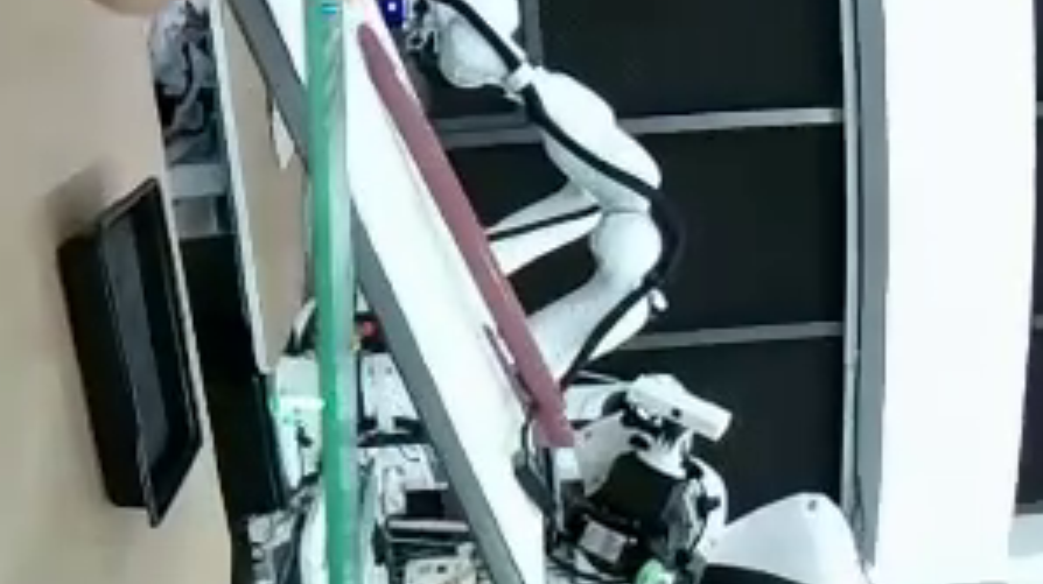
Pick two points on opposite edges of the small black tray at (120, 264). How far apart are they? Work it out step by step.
True size ~ 18.4 cm
Edge pixels: (106, 209), (167, 511)
Size in the image = sqrt((167 - 106)**2 + (511 - 209)**2) = 308 px
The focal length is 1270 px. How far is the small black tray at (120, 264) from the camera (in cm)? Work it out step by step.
Depth = focal length * true size / size in the image = 1270 * 18.4 / 308 = 75.9 cm
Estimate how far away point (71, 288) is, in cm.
69.5
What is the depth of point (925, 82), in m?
4.089
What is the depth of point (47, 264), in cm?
67.2
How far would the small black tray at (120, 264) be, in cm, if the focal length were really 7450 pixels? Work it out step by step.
Depth = focal length * true size / size in the image = 7450 * 18.4 / 308 = 445.1 cm
